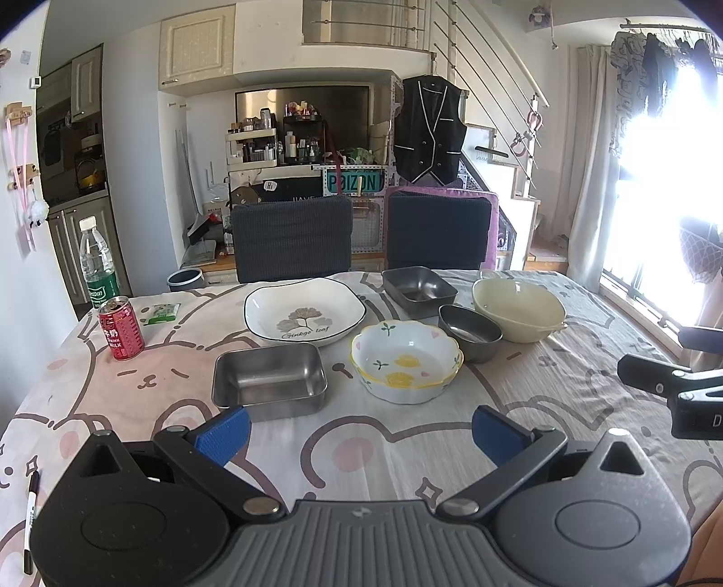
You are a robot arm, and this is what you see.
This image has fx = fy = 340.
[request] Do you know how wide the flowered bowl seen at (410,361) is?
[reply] about 148 millimeters
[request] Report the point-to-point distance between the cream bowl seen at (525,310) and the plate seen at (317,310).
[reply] about 388 millimeters
